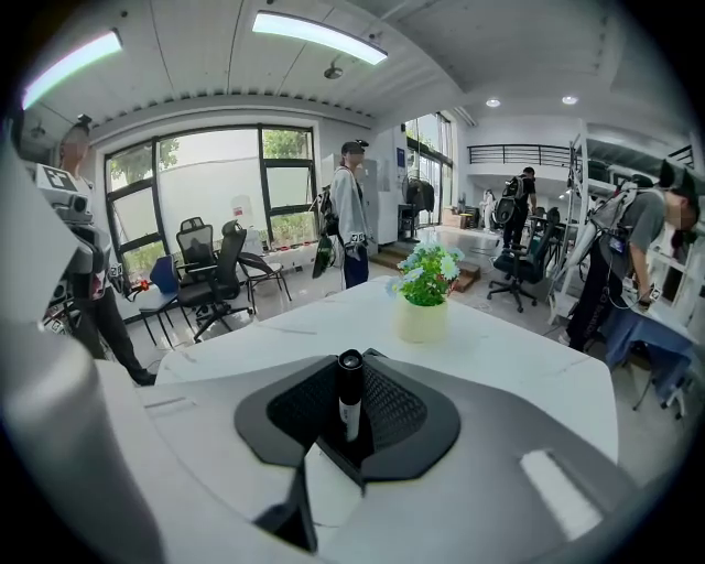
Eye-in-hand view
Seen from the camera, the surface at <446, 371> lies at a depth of 0.23 m.
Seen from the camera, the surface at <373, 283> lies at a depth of 0.54 m.
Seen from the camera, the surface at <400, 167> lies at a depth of 3.42 m.
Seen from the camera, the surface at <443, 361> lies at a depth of 0.25 m.
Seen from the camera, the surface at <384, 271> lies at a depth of 2.69 m.
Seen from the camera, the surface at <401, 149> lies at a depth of 3.30 m.
